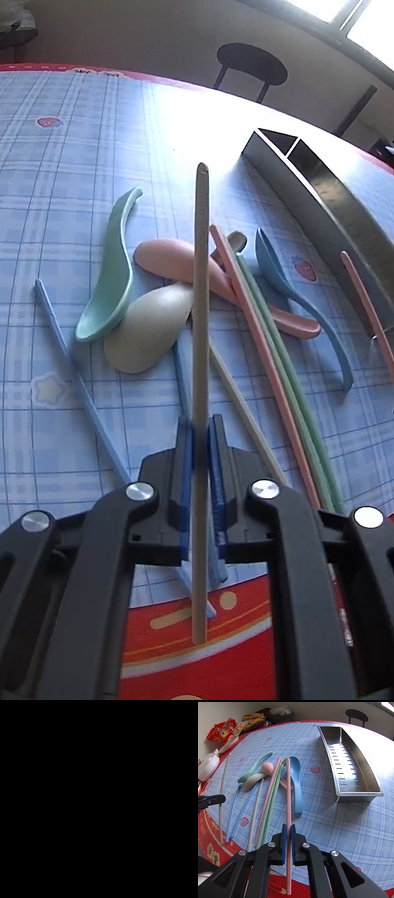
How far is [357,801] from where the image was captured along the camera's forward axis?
0.517ft

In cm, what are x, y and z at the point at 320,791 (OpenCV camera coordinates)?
(5.0, -1.7, 18.9)

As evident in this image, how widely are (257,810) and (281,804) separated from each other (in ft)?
0.195

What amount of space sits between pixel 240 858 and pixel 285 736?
0.427 m

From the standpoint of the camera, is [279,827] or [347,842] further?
[279,827]

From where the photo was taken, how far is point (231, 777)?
0.981 feet

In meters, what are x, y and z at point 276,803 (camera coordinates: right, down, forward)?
(-0.043, 0.007, 0.199)

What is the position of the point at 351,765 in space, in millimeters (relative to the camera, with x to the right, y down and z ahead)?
(146, -91, 202)

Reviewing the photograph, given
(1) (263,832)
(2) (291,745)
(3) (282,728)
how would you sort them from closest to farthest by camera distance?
(1) (263,832), (2) (291,745), (3) (282,728)

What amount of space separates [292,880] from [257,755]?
399 millimetres

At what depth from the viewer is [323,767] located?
0.705 ft

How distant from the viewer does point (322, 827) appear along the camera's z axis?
157mm

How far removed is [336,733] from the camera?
0.265 m

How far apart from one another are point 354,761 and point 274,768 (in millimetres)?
215

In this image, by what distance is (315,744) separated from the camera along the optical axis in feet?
0.875

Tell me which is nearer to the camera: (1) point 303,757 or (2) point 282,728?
(1) point 303,757

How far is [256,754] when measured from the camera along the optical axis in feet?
1.055

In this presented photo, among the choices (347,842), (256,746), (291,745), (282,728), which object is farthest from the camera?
(282,728)

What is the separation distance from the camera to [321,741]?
0.889 ft

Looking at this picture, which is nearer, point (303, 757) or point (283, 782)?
point (283, 782)

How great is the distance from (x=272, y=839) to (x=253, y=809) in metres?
0.140

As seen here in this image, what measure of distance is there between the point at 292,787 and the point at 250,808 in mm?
114

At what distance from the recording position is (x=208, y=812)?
9.90 inches
